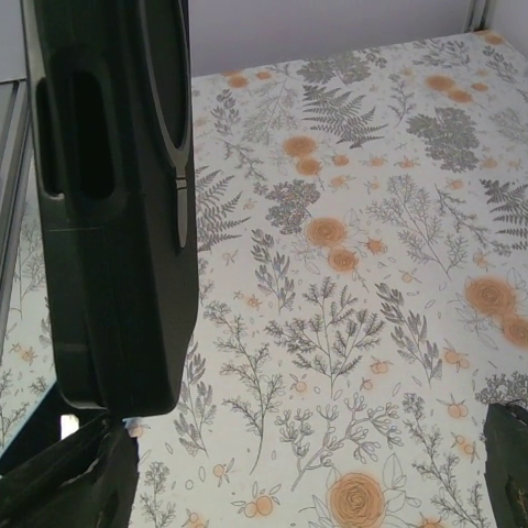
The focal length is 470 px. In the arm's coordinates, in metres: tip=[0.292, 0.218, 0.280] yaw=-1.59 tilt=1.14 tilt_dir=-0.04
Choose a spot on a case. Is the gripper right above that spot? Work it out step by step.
Case: pixel (116, 198)
Spot straight below the gripper: below the image
Offset right in the image ≈ -0.034 m
Offset up in the image ≈ 0.025 m
Image right, in the arm's axes = (cos(yaw), sin(yaw)) = (cos(-1.59), sin(-1.59)) = (-0.019, -1.000)
Image up, in the arm's axes = (-sin(yaw), cos(yaw)) = (1.000, -0.019)
Move = offset right * image right + offset up * image up = -0.034 * (-0.019, -1.000) + 0.025 * (1.000, -0.019) = (0.026, 0.034) m
Goal = tip + move = (0.292, 0.218) + (0.026, 0.034) = (0.318, 0.252) m
Distance to move = sqrt(0.026^2 + 0.034^2) = 0.043 m
Lined up (within 0.02 m)? 0.043 >= 0.02, so no
